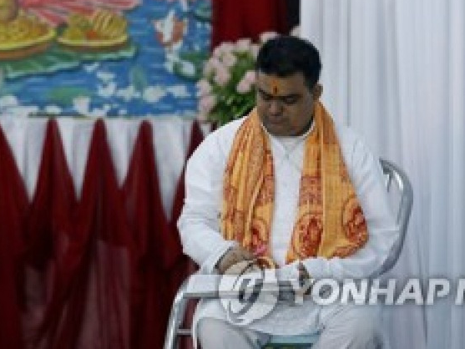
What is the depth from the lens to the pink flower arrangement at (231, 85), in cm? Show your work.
Edge pixels: (243, 38), (216, 126)
Real span parallel to the image plane ≈ 37.1 cm
Span in the image = sqrt((243 - 216)^2 + (126 - 38)^2) = 92 px
Focal length ≈ 3320 px
Depth = focal length * real span / span in the image = 3320 * 37.1 / 92 = 1338.8 cm
